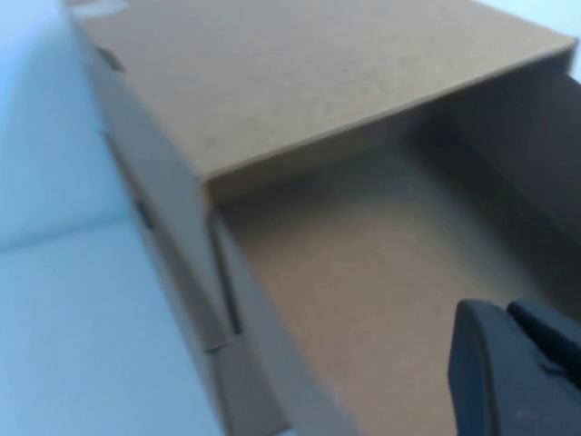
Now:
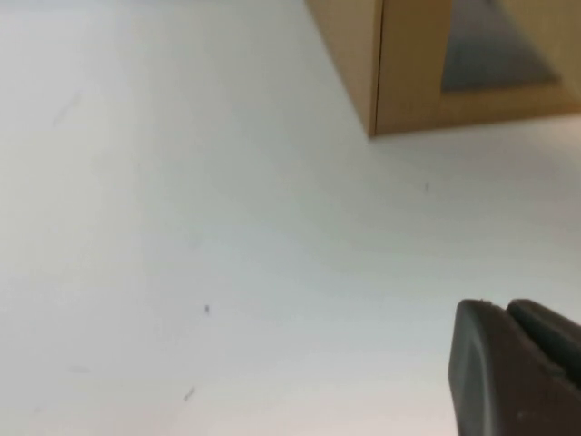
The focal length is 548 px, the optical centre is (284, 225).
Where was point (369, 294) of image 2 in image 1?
out of view
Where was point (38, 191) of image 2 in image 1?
out of view
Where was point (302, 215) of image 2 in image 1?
out of view
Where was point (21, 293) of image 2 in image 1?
out of view
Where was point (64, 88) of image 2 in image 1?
out of view
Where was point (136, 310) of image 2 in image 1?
out of view
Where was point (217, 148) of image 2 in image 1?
out of view
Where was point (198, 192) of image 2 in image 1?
out of view
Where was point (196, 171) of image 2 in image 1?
out of view
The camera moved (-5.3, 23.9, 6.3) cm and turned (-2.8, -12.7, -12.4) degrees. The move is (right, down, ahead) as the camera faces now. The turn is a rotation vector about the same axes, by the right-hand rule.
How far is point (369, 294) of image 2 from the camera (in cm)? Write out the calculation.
Same point in image 1: out of view, so can't triangulate
Estimated depth: about 28.7 cm
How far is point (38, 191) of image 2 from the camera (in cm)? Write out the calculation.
Same point in image 1: out of view, so can't triangulate
Estimated depth: about 36.2 cm
